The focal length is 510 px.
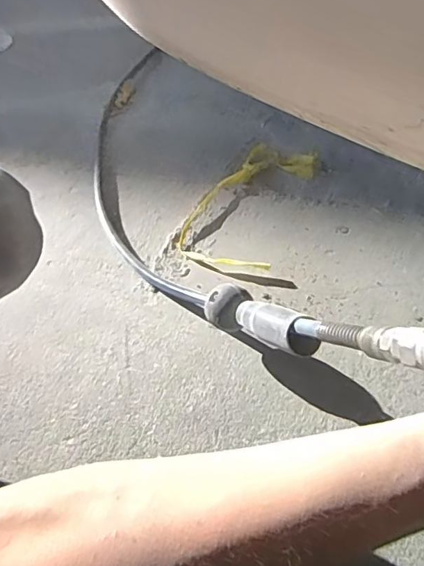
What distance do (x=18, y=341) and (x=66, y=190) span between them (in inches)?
11.52

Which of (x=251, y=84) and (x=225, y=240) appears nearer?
(x=251, y=84)

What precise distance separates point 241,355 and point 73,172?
0.45 m

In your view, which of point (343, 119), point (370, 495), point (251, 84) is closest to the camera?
point (370, 495)

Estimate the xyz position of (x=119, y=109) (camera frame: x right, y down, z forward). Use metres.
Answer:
(-0.166, -0.315, 0.954)

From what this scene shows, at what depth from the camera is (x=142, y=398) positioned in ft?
1.64

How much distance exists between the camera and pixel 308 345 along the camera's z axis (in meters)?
0.41

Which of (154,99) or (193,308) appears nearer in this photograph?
(193,308)

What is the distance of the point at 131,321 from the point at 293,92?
1.238 ft

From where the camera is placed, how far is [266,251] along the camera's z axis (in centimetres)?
63.1

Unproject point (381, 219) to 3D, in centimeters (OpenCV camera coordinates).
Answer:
(22.0, -8.3, 65.9)

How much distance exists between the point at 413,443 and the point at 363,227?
0.49 meters

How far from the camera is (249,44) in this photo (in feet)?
0.78

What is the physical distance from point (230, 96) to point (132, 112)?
7.07 inches

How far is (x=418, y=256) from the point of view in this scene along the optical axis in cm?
59.0

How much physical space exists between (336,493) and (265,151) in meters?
0.65

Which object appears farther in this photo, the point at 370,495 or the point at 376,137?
the point at 376,137

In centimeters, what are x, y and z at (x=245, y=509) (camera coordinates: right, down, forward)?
(1.3, 8.7, 19.5)

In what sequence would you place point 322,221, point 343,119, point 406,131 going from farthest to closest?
point 322,221, point 343,119, point 406,131

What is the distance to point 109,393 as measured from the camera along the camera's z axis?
0.51 m

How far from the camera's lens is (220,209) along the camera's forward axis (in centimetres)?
70.4

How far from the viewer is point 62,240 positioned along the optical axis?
2.283 ft

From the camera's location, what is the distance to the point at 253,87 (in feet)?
0.89
